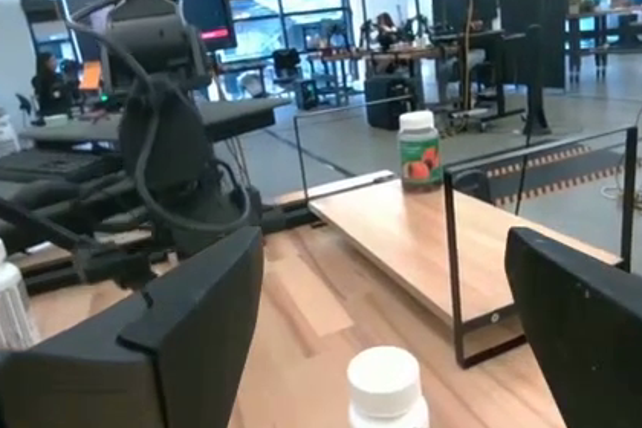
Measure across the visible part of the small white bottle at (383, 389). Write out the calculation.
True size ≈ 4.1 cm
Edge pixels: (350, 389), (421, 389)
Size in pixels = 421 − 350 = 71 px
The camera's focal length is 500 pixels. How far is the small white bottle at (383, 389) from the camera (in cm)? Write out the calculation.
Depth = focal length × true size ÷ size in pixels = 500 × 4.1 ÷ 71 = 28.9 cm
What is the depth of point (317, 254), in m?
0.690
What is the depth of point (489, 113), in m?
4.517
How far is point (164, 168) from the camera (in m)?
0.354
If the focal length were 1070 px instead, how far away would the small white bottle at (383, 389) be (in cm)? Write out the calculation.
Depth = focal length × true size ÷ size in pixels = 1070 × 4.1 ÷ 71 = 61.8 cm
